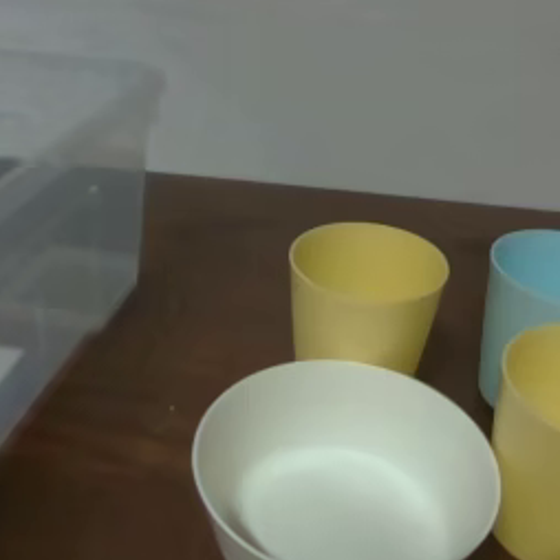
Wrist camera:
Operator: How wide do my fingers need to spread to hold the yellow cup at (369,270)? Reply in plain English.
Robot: I'd estimate 6.5 centimeters.
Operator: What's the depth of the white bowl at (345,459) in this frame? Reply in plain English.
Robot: The white bowl at (345,459) sits about 33.4 centimeters away.
